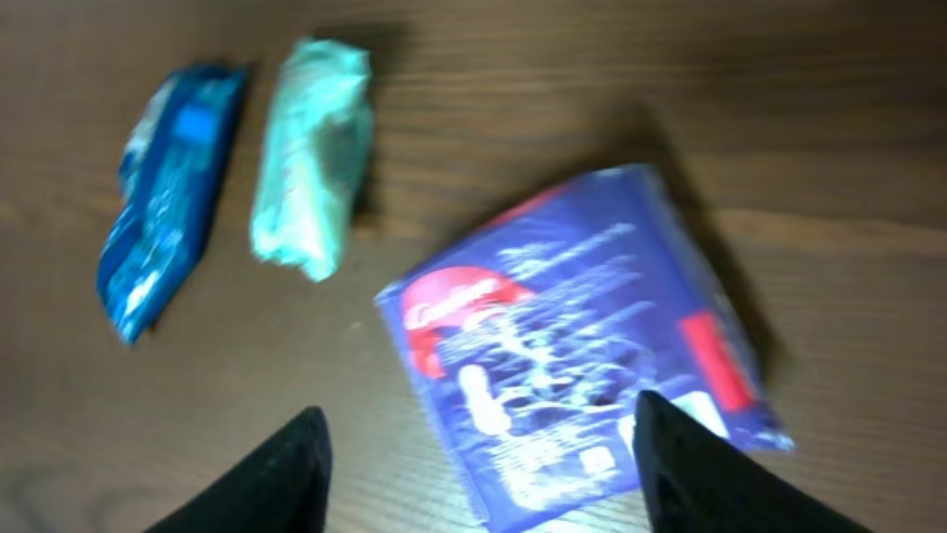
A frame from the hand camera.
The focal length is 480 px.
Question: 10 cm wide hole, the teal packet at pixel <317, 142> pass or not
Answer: Yes

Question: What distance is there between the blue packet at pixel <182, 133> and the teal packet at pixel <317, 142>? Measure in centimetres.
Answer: 10.2 cm

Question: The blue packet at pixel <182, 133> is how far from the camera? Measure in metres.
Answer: 0.274 m

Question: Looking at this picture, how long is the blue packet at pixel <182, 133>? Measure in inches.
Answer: 7.1 in

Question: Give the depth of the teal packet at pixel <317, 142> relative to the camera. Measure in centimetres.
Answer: 23.2 cm

